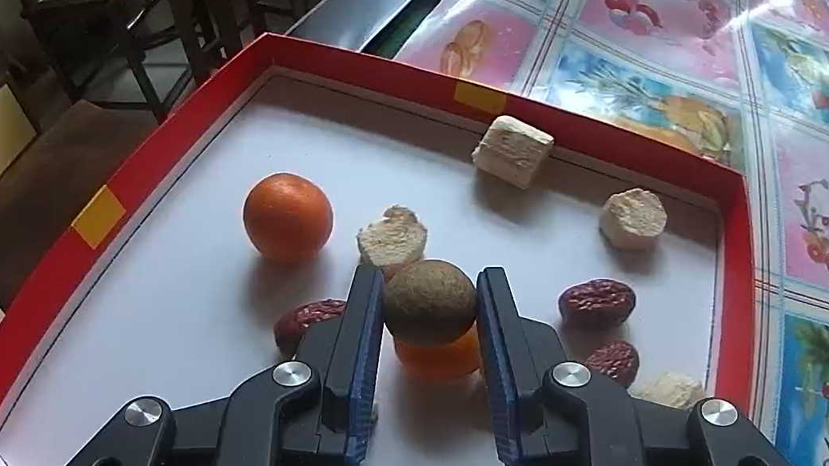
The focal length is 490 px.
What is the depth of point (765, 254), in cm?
20.1
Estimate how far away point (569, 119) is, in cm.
21.8
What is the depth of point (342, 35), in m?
0.311
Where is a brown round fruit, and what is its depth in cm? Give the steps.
Location: (431, 299)
Opposite edges: (430, 260), (430, 346)
Size in pixels = 346 − 260 = 86 px
Physical size ≈ 2.1 cm
Distance = focal length × physical size ÷ size in pixels = 490 × 2.1 ÷ 86 = 12.0 cm
